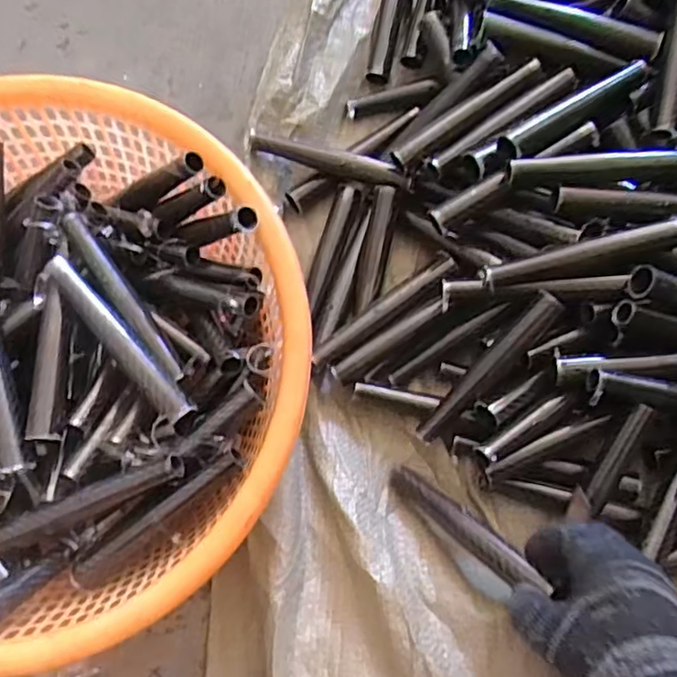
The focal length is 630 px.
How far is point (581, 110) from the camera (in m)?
0.50
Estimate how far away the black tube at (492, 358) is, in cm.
49.9
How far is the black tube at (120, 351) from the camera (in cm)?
45.3
